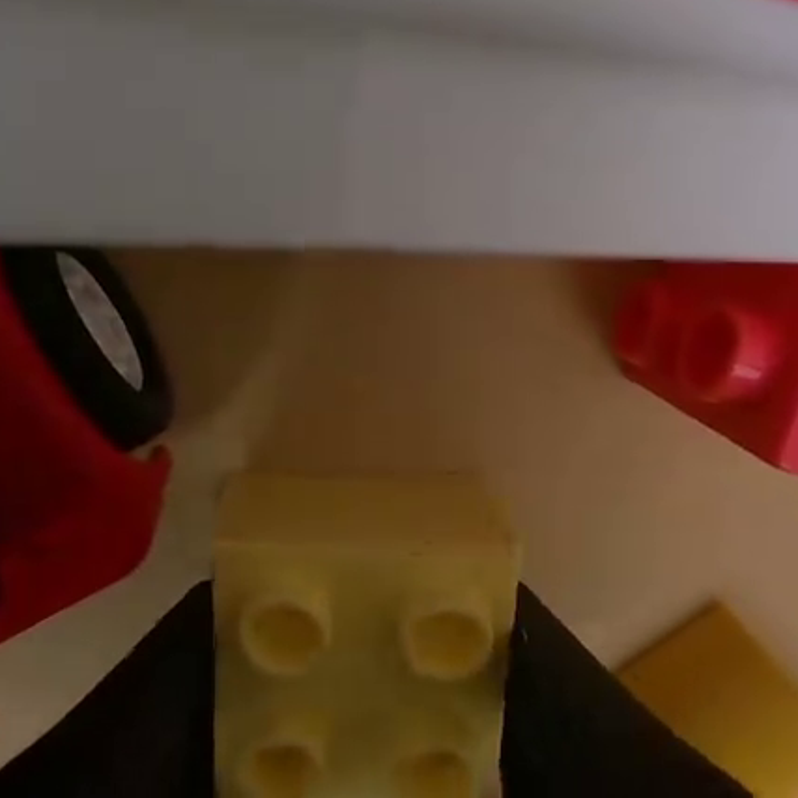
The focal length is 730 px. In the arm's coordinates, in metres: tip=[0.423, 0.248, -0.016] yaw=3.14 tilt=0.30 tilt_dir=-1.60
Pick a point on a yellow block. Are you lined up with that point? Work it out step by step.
Yellow block: at (367, 619)
Going straight down, the gripper lands at: (354, 621)
Gap right in the picture ~ 0.002 m
Gap up in the picture ~ 0.008 m
Picture right, in the arm's axes = (cos(yaw), sin(yaw)) = (cos(3.14), sin(3.14)) = (-1.000, 0.002)
Picture up, in the arm's axes = (-sin(yaw), cos(yaw)) = (-0.002, -1.000)
Move = gap right * picture right + gap up * picture up = 0.002 * (-1.000, 0.002) + 0.008 * (-0.002, -1.000) = (-0.002, -0.008) m
New position = tip + move = (0.423, 0.248) + (-0.002, -0.008) = (0.421, 0.240) m
Distance to move = sqrt((-0.002)**2 + (-0.008)**2) = 0.008 m
Lined up (within 0.02 m)? 0.008 < 0.02, so yes
